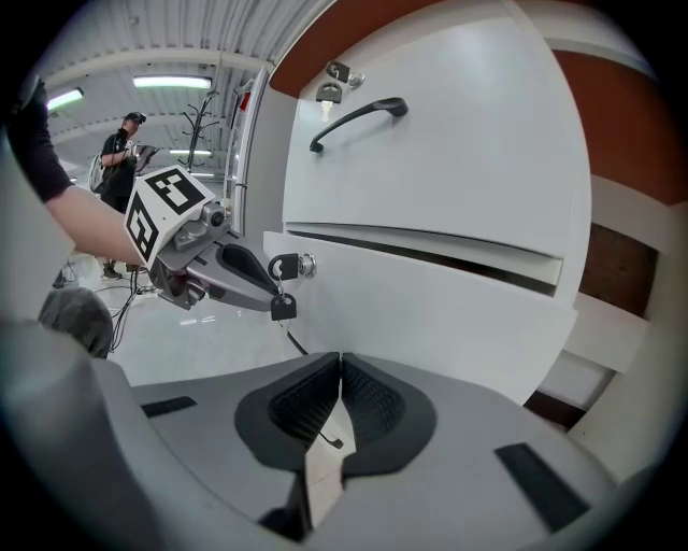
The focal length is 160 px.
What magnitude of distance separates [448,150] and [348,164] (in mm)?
91

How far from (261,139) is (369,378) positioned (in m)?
1.18

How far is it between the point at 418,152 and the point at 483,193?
0.05 meters

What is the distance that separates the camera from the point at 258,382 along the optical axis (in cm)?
6.1

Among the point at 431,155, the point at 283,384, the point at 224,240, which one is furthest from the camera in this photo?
the point at 224,240

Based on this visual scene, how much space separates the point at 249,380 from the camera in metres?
0.06

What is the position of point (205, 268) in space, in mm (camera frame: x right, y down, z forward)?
(-143, -6, 142)

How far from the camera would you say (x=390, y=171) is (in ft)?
0.36

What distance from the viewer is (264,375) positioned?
2.74 inches

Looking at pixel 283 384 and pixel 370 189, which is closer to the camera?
pixel 283 384

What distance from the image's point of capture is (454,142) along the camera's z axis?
72mm

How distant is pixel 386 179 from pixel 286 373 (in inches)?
5.68

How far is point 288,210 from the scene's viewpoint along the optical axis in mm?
248

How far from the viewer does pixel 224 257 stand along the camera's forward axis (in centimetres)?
17.6

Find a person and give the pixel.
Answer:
[124,145]

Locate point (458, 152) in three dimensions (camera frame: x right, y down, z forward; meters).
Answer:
(0.070, -0.073, 0.072)

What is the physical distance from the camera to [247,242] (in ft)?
0.66

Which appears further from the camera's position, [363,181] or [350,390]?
[363,181]
